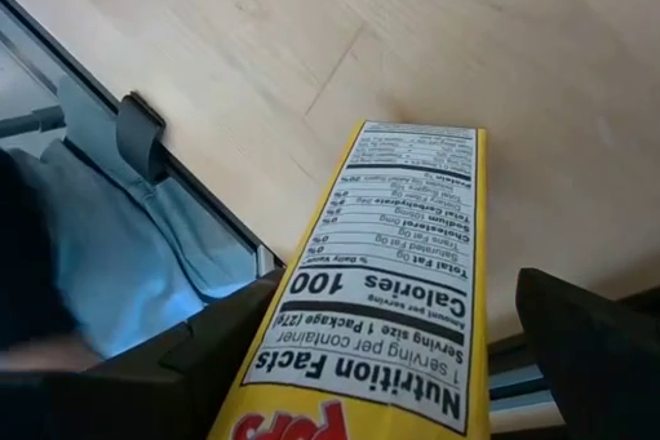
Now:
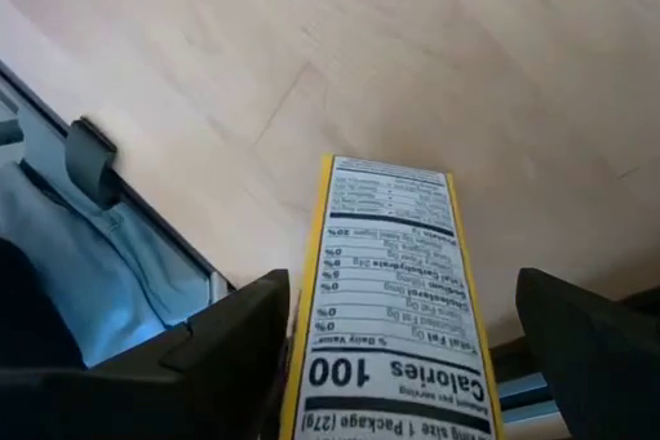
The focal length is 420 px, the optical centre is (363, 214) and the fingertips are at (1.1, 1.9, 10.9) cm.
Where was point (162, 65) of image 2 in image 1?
[212, 35]
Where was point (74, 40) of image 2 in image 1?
[129, 18]
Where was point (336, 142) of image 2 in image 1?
[390, 107]
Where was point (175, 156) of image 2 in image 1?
[223, 128]
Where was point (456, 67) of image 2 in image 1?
[528, 22]
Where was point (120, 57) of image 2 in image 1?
[171, 29]
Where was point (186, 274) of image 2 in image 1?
[222, 242]
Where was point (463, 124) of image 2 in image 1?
[531, 83]
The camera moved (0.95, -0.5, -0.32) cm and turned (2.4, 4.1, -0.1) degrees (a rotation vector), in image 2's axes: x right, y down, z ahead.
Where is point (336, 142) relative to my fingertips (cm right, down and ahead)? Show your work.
Match in image 1: (390, 107)
Lens distortion: small
With the camera's turn undone = (390, 107) rotated by (-2.4, -4.1, 0.1) degrees = (360, 126)
Parallax in x = 360 - 336 = 24 px
Pixels from centre = 360 - 363 = -3 px
Depth = (focal length * move right - pixels from centre * move ahead) / parallax = (420 * 0.95 - (-3) * (-0.32)) / 24 = (399 - 0.96) / 24 = 398.04 / 24 = 16.6 cm
Right of the camera = (x - centre x) * depth / focal length = (336 - 363) * 16.6 / 420 = -1.1 cm
Down from the camera = (y - centre y) * depth / focal length = (142 - 214) * 16.6 / 420 = -2.8 cm
From the fingertips = (right, down, depth) - fingertips = (-1.1, -2.8, 16.6) - (1.1, 1.9, 10.9) = (-2.2, -4.7, 5.7) cm
Between the fingers? no
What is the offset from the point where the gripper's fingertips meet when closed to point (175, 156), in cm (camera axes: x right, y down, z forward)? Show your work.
Match in image 1: (223, 128)
Lens distortion: small, but the parallax is too slight for a reliable depth
Depth: about 20.7 cm
Right of the camera = (x - centre x) * depth / focal length = (175 - 363) * 20.7 / 420 = -9.3 cm
Down from the camera = (y - centre y) * depth / focal length = (156 - 214) * 20.7 / 420 = -2.9 cm
From the fingertips = (right, down, depth) - fingertips = (-9.3, -2.9, 20.7) - (1.1, 1.9, 10.9) = (-10.4, -4.8, 9.8) cm
Between the fingers? no
